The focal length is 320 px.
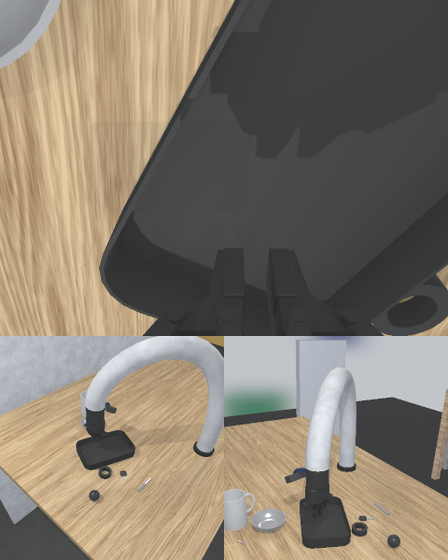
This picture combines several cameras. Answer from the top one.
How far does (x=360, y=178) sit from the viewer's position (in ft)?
0.557

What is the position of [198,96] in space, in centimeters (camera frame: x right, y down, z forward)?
(-1.2, -3.2, 14.9)

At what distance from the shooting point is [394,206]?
0.587 feet

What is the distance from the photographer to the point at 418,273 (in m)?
0.167

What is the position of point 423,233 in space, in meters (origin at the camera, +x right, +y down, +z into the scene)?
(0.112, 0.037, 0.176)

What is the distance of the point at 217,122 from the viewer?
0.155m

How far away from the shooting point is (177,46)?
0.142 metres

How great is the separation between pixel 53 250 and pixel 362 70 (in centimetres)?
19.7

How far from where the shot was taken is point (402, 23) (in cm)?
13.5

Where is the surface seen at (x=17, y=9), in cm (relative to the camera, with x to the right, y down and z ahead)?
(-7.6, -5.8, 12.5)

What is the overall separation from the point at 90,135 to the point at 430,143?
16.9 cm

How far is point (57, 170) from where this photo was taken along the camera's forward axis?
0.170 m

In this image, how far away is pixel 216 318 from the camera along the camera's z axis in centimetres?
9.2

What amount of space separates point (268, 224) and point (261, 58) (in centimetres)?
9.1

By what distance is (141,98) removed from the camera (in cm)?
15.2
